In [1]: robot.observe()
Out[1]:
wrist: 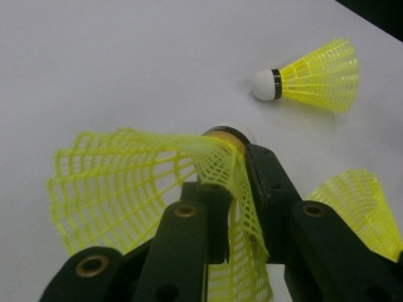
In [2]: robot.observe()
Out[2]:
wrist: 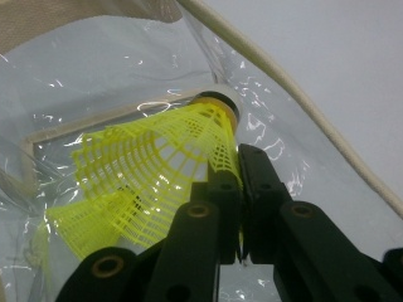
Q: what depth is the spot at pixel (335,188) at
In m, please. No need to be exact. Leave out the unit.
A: 0.31
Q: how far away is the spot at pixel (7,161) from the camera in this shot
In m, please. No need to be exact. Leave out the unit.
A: 0.25
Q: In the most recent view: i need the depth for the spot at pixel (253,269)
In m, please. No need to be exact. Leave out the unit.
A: 0.26
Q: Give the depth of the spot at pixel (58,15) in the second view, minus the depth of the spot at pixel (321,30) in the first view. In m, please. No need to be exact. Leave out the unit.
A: -0.16
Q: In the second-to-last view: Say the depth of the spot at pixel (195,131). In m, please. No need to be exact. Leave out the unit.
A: 0.21
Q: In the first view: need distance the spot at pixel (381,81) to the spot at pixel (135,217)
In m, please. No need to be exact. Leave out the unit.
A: 0.31
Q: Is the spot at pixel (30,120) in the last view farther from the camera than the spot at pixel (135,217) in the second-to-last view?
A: Yes.
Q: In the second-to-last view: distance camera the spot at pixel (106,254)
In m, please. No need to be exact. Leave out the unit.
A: 0.06
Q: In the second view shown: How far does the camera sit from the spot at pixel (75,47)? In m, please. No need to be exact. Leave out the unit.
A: 0.30
